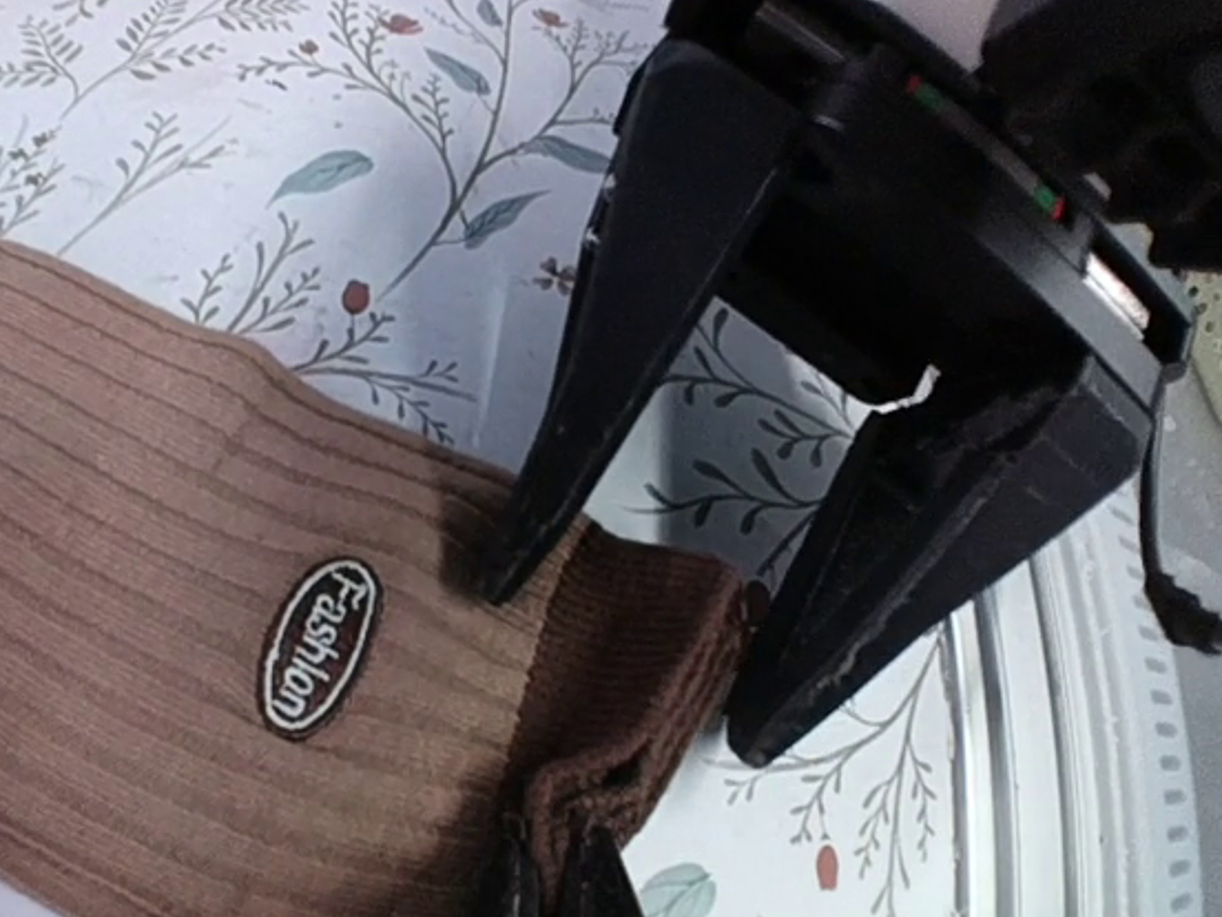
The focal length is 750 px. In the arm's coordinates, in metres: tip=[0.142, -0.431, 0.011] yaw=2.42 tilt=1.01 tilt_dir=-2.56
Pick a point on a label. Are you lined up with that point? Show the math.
Label: pixel (319, 645)
Going straight down, the gripper lands at: (527, 856)
Offset right in the image: about -0.033 m
Offset up in the image: about 0.027 m
Image right, in the arm's axes = (cos(yaw), sin(yaw)) = (cos(2.42), sin(2.42)) = (-0.751, 0.661)
Image up, in the arm's axes = (-sin(yaw), cos(yaw)) = (-0.661, -0.751)
Move = offset right * image right + offset up * image up = -0.033 * (-0.751, 0.661) + 0.027 * (-0.661, -0.751) = (0.007, -0.042) m
Goal = tip + move = (0.142, -0.431) + (0.007, -0.042) = (0.149, -0.473) m
Distance to move = sqrt(0.007^2 + (-0.042)^2) = 0.043 m
Lined up (within 0.02 m)? 0.043 >= 0.02, so no
